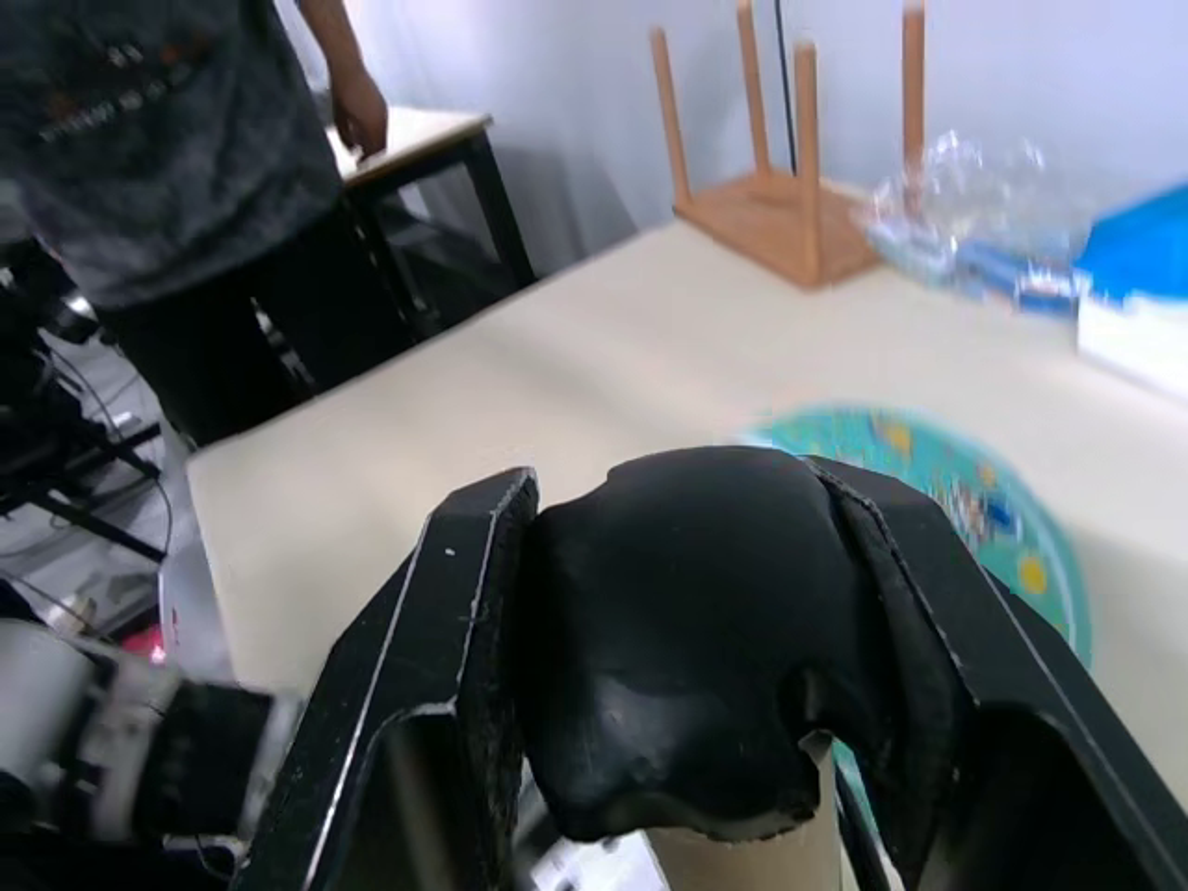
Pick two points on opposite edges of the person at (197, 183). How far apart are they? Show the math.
Real size: about 34.5 cm
Edge pixels: (49, 248), (322, 130)
Size in pixels = sqrt((322 - 49)^2 + (248 - 130)^2) = 297 px
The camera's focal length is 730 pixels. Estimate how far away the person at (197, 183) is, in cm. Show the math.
Depth = focal length * real size / size in pixels = 730 * 34.5 / 297 = 84.8 cm
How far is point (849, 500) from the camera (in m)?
0.080
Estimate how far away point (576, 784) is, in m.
0.065
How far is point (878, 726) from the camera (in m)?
0.065
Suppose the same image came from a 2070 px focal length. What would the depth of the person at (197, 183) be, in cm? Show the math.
Depth = focal length * real size / size in pixels = 2070 * 34.5 / 297 = 240.5 cm
